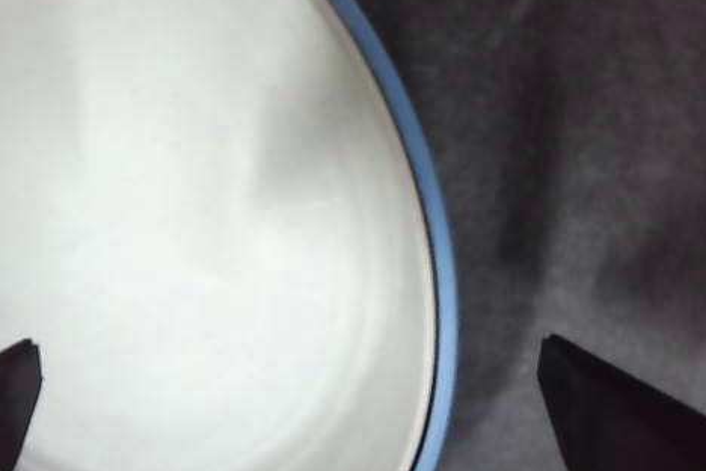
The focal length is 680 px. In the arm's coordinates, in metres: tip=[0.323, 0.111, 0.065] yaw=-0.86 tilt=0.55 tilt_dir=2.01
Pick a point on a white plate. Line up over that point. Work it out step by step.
White plate: pixel (98, 183)
Going straight down, the gripper lands at: (368, 300)
Error right in the image ≈ -0.079 m
Error up in the image ≈ 0.018 m
Image right, in the arm's axes = (cos(yaw), sin(yaw)) = (cos(-0.86), sin(-0.86)) = (0.652, -0.758)
Image up, in the arm's axes = (-sin(yaw), cos(yaw)) = (0.758, 0.652)
Move = error right × image right + error up × image up = -0.079 × (0.652, -0.758) + 0.018 × (0.758, 0.652) = (-0.038, 0.072) m
Target = tip + move = (0.323, 0.111) + (-0.038, 0.072) = (0.285, 0.183) m
Distance to move = √((-0.038)² + 0.072²) = 0.081 m
Lined up to begin with (within 0.02 m)? 0.081 ≥ 0.02, so no
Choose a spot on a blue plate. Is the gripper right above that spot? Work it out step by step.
Blue plate: pixel (445, 304)
Going straight down, the gripper lands at: (368, 300)
Error right in the image ≈ 0.023 m
Error up in the image ≈ 0.011 m
Image right, in the arm's axes = (cos(yaw), sin(yaw)) = (cos(-0.86), sin(-0.86)) = (0.652, -0.758)
Image up, in the arm's axes = (-sin(yaw), cos(yaw)) = (0.758, 0.652)
Move = error right × image right + error up × image up = 0.023 × (0.652, -0.758) + 0.011 × (0.758, 0.652) = (0.023, -0.010) m
Target = tip + move = (0.323, 0.111) + (0.023, -0.010) = (0.346, 0.101) m
Distance to move = √(0.023² + (-0.010)²) = 0.025 m
Lined up (within 0.02 m)? 0.025 ≥ 0.02, so no
